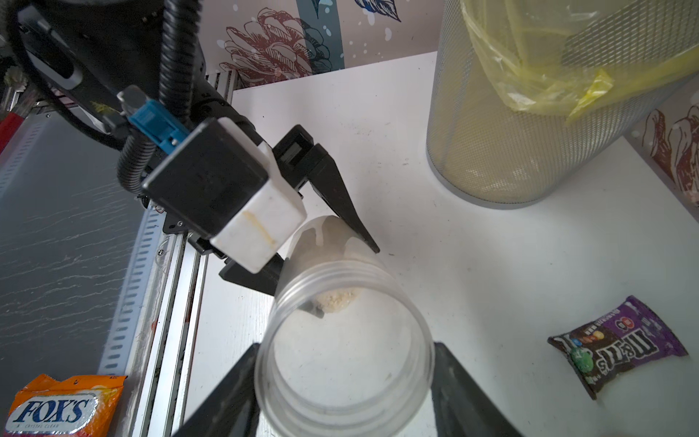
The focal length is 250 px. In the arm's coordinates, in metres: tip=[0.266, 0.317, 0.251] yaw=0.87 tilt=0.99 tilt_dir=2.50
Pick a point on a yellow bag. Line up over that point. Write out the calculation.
Yellow bag: at (537, 89)
Going straight down, the gripper lands at: (364, 362)
Gap right in the picture ≈ 0.149 m
Gap up in the picture ≈ 0.180 m
Picture right, in the arm's axes = (cos(yaw), sin(yaw)) = (cos(0.87), sin(0.87)) = (0.645, 0.764)
Picture up, in the arm's axes = (-sin(yaw), cos(yaw)) = (-0.764, 0.645)
Move = gap right × picture right + gap up × picture up = 0.149 × (0.645, 0.764) + 0.180 × (-0.764, 0.645) = (-0.041, 0.230) m
Target = tip + move = (0.266, 0.317) + (-0.041, 0.230) = (0.225, 0.547) m
Length of the move = √((-0.041)² + 0.230²) = 0.234 m
Lined up to begin with (within 0.02 m)? 0.234 ≥ 0.02, so no
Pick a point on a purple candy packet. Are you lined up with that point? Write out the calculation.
Purple candy packet: at (616, 345)
Going straight down, the gripper lands at: (364, 362)
Gap right in the picture ≈ 0.270 m
Gap up in the picture ≈ 0.018 m
Picture right, in the arm's axes = (cos(yaw), sin(yaw)) = (cos(0.87), sin(0.87)) = (0.645, 0.764)
Picture up, in the arm's axes = (-sin(yaw), cos(yaw)) = (-0.764, 0.645)
Move = gap right × picture right + gap up × picture up = 0.270 × (0.645, 0.764) + 0.018 × (-0.764, 0.645) = (0.160, 0.218) m
Target = tip + move = (0.266, 0.317) + (0.160, 0.218) = (0.426, 0.535) m
Length of the move = √(0.160² + 0.218²) = 0.270 m
Lined up (within 0.02 m)? 0.270 ≥ 0.02, so no
